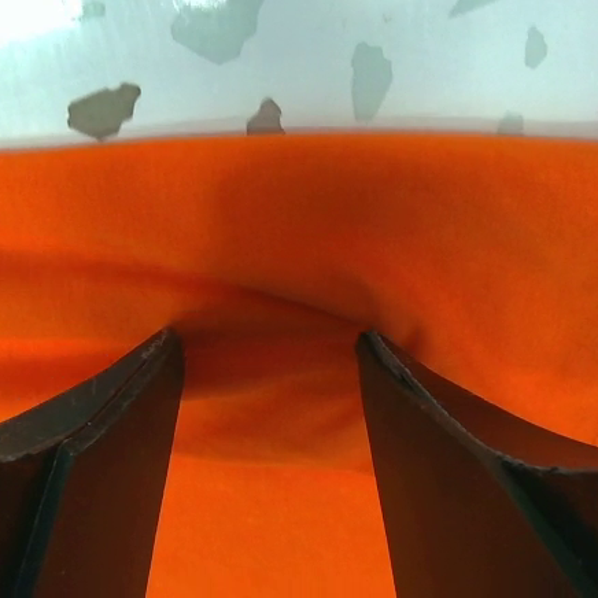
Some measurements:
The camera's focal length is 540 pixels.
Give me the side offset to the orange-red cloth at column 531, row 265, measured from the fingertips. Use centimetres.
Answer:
Best guess: 6.7 cm right.
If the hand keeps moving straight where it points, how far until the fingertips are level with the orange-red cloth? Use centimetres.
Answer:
The orange-red cloth: 0.8 cm.
